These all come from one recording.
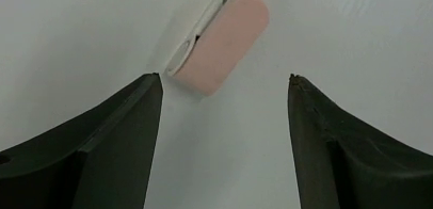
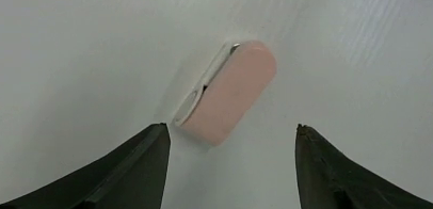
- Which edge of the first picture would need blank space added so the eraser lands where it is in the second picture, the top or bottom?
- Top.
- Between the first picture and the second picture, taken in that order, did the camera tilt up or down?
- Up.
